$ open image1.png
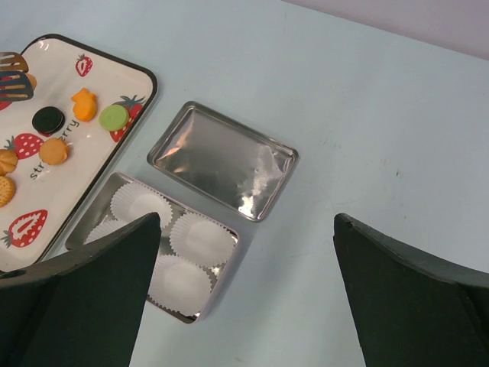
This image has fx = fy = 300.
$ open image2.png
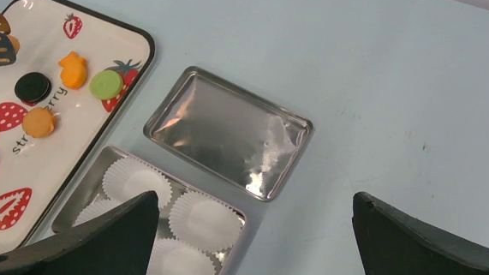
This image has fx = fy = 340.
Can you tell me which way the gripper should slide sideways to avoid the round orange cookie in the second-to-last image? right
